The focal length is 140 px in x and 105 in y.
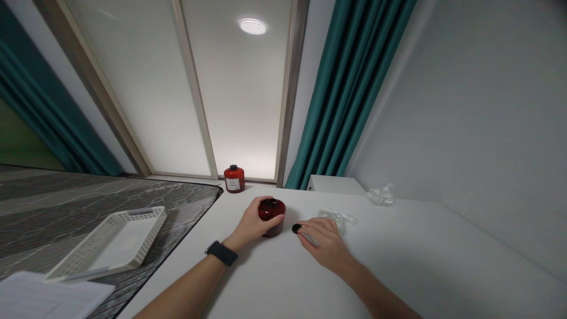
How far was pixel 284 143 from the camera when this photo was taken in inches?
53.03

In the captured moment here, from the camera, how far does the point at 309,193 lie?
850 millimetres

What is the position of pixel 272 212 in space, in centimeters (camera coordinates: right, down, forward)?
(-2.8, 17.2, 35.1)

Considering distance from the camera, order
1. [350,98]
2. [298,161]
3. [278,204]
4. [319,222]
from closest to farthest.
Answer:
[319,222]
[278,204]
[350,98]
[298,161]

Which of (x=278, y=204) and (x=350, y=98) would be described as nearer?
(x=278, y=204)

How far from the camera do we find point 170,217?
646 millimetres

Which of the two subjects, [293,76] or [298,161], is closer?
[293,76]

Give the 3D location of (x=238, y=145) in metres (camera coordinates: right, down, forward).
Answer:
(-0.492, -0.231, 1.522)

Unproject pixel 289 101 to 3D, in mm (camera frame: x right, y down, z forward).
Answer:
(52, -637, 1102)

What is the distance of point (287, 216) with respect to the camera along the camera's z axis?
45.0 centimetres

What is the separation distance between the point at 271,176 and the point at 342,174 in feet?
2.748

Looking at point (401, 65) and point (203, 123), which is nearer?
point (401, 65)

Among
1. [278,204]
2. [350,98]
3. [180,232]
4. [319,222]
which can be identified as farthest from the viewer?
[350,98]

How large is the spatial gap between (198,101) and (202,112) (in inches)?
4.65

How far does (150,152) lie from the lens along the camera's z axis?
1.710 metres

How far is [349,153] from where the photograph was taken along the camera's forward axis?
121.7 cm

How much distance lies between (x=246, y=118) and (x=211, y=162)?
876 millimetres

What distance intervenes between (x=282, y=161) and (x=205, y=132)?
0.912 m

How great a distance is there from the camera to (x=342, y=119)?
102.7 cm

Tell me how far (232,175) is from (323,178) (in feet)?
3.086

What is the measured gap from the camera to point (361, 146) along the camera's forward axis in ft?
4.209

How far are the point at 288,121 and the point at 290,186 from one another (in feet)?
2.951

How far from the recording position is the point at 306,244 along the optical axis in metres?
0.303
